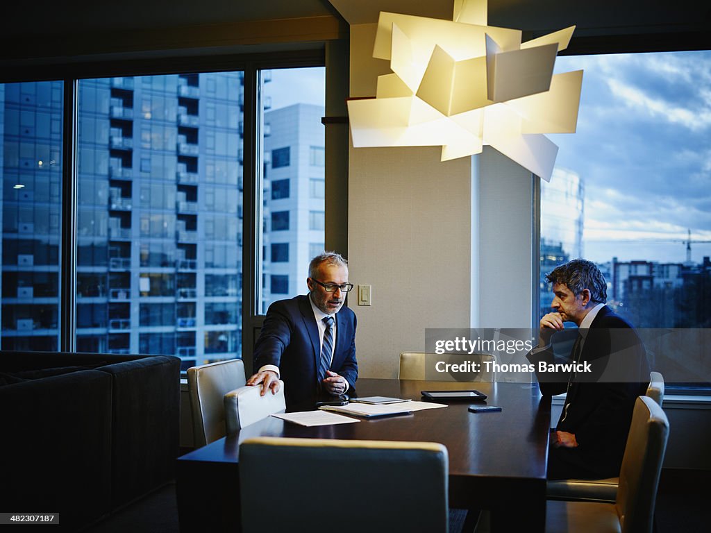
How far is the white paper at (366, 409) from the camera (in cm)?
244.5
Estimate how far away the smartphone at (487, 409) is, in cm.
254.1
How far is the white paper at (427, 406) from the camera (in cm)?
259.2
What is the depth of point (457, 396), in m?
2.81
